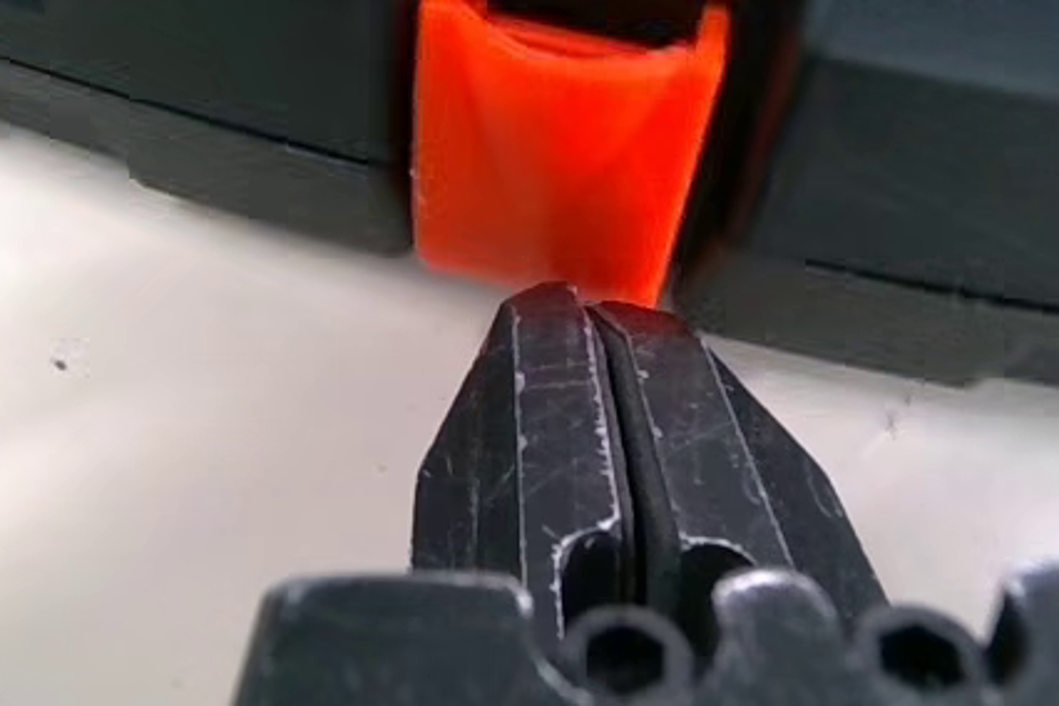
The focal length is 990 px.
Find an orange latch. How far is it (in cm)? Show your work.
Location: (558, 135)
Edges: (416, 104), (696, 160)
Size in pixels = sqrt((696 - 416)^2 + (160 - 104)^2) = 286 px
Real size: about 2.7 cm
Distance = focal length * real size / size in pixels = 990 * 2.7 / 286 = 9.3 cm
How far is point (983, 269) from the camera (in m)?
0.098
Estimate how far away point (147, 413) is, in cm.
12.2
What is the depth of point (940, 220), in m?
0.093
